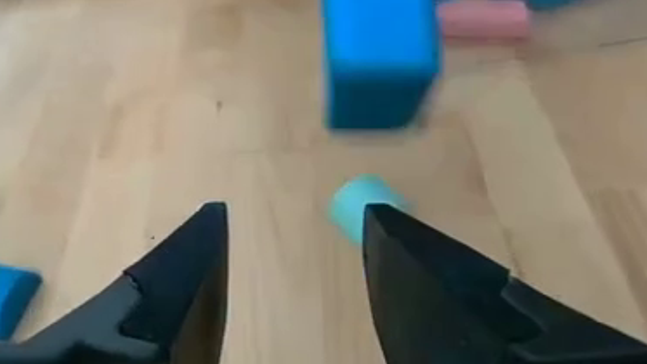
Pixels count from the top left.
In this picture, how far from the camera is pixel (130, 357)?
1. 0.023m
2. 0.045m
2. 0.045m
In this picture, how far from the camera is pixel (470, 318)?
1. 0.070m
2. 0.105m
1. 0.070m
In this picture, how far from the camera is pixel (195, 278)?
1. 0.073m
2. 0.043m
1. 0.073m
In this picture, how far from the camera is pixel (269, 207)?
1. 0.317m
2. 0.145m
1. 0.317m
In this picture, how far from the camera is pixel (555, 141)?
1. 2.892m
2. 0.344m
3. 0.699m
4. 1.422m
2. 0.344m
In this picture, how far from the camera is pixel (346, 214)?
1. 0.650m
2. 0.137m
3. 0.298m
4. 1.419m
3. 0.298m
